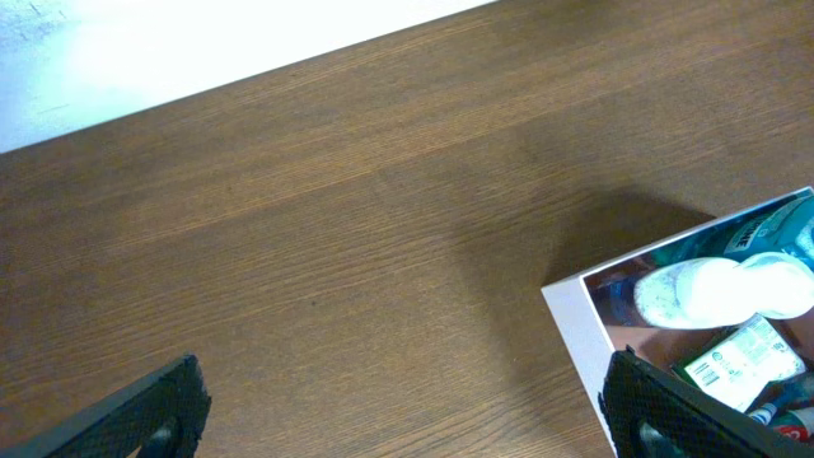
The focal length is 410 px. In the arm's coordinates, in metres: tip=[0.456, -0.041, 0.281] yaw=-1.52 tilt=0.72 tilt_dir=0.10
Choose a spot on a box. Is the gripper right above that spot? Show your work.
Box: pixel (594, 336)
Where the gripper would land: (419, 349)
Error right in the picture ≈ 0.130 m
Error up in the picture ≈ 0.011 m
Picture right, in the arm's axes = (cos(yaw), sin(yaw)) = (cos(-1.52), sin(-1.52)) = (0.051, -0.999)
Picture up, in the arm's axes = (-sin(yaw), cos(yaw)) = (0.999, 0.051)
Move = error right × picture right + error up × picture up = 0.130 × (0.051, -0.999) + 0.011 × (0.999, 0.051) = (0.018, -0.129) m
Target = tip + move = (0.456, -0.041) + (0.018, -0.129) = (0.474, -0.170) m
Distance to move = √(0.018² + (-0.129)²) = 0.130 m
Lined up (within 0.02 m)? 0.130 ≥ 0.02, so no
